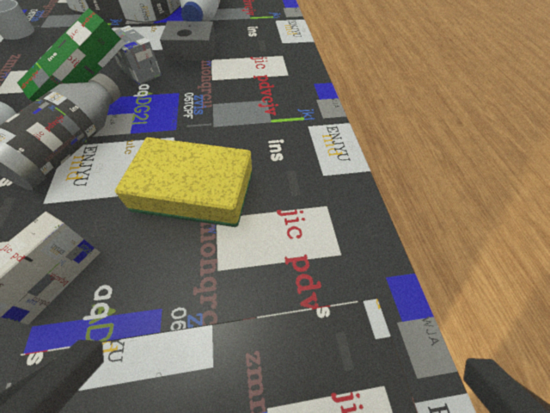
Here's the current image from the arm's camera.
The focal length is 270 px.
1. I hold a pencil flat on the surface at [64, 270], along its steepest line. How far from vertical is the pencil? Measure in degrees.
0 degrees
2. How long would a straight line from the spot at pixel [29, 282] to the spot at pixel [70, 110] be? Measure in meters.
0.167 m
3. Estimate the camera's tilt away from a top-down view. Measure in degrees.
33 degrees
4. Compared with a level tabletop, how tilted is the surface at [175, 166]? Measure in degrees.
0 degrees
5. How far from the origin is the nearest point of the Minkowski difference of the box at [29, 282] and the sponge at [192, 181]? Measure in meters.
0.042 m
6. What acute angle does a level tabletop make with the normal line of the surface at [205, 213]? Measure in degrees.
0 degrees
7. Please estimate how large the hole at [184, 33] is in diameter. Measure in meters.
0.021 m
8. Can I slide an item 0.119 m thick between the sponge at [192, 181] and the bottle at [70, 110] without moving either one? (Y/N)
N
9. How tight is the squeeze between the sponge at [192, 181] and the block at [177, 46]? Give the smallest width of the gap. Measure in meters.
0.194 m
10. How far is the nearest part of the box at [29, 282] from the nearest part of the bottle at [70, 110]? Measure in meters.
0.074 m
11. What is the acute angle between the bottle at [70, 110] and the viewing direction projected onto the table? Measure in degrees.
21 degrees
